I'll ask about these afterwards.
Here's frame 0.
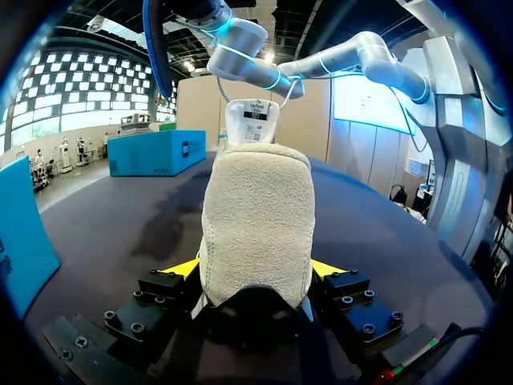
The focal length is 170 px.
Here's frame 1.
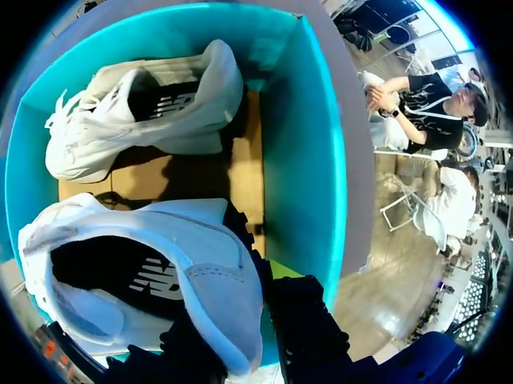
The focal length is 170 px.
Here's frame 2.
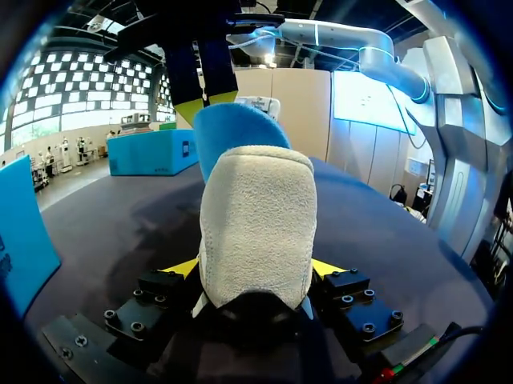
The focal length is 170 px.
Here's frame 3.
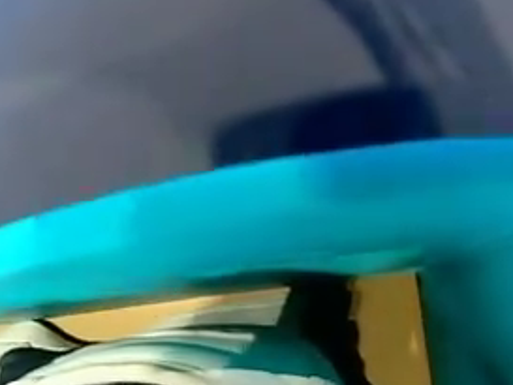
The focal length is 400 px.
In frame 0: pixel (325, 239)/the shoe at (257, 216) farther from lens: pixel (325, 239)
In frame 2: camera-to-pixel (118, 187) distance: 14.1 inches
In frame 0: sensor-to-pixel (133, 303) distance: 2.1 inches
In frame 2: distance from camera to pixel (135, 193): 12.9 inches
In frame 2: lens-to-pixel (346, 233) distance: 8.9 inches
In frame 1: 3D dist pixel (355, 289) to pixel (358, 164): 68.6 inches
